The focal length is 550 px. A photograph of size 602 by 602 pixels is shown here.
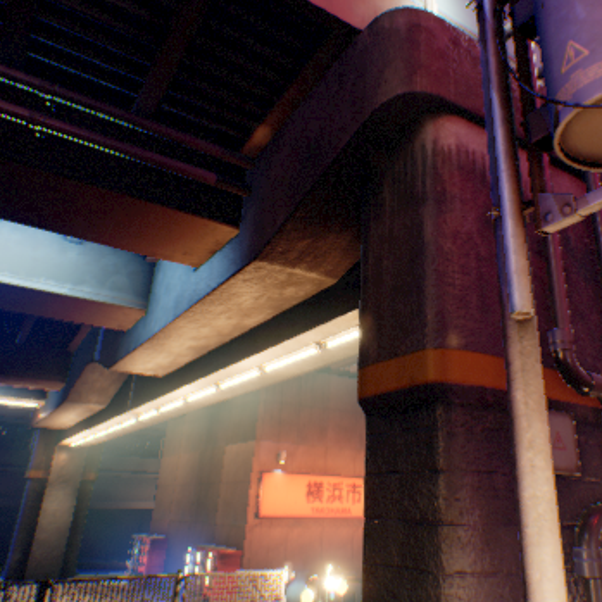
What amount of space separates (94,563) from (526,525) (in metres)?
42.8

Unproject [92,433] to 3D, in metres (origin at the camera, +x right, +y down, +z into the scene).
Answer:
(-8.99, 5.70, 26.41)

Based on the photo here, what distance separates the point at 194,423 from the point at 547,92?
2814 cm

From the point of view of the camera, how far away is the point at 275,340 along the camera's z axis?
10.5 meters

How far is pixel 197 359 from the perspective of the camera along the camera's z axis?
566 inches

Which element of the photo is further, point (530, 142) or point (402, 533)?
point (402, 533)

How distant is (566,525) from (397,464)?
1.76 metres

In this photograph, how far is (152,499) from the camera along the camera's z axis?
146 feet

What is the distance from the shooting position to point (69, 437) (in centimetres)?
2880

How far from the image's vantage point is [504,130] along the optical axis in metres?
3.34

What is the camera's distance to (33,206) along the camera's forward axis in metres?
9.08

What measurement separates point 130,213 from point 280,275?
256cm

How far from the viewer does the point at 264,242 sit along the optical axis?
26.6ft

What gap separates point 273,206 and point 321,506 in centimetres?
1757

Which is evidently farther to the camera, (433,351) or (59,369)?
(59,369)

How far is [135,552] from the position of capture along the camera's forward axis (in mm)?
29873

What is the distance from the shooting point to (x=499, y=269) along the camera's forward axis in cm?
328

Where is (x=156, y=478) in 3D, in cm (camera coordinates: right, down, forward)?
(-1059, 1317, 4490)

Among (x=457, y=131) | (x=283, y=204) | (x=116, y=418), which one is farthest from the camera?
(x=116, y=418)

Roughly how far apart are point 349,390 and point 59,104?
19.0 meters

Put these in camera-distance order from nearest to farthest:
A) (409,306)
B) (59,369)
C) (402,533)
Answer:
1. (402,533)
2. (409,306)
3. (59,369)

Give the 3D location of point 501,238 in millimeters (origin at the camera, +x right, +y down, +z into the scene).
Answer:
(1261, -393, 3311)

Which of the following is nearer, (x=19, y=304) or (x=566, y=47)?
(x=566, y=47)
